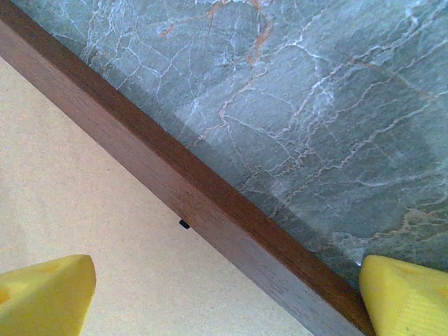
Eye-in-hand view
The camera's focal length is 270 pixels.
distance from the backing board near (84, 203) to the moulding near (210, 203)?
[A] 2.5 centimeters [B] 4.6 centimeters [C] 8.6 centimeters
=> C
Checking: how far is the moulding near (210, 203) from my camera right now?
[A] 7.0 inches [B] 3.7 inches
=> B
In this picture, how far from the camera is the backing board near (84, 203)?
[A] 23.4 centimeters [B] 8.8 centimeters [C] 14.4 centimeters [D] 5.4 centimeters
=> C
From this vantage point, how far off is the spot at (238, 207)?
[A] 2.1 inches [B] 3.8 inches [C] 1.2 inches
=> B
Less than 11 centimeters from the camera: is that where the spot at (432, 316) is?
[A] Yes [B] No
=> A
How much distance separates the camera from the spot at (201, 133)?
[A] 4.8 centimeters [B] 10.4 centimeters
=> B
